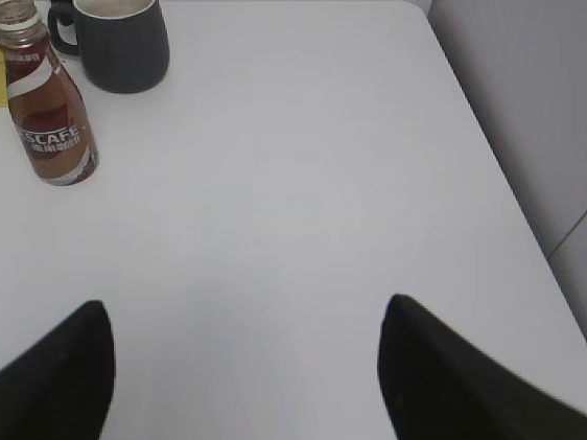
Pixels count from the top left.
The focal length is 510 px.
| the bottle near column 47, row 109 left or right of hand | left |
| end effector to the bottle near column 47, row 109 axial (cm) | 28.8 |
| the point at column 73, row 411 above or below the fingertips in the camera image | below |
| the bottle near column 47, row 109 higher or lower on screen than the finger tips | higher |
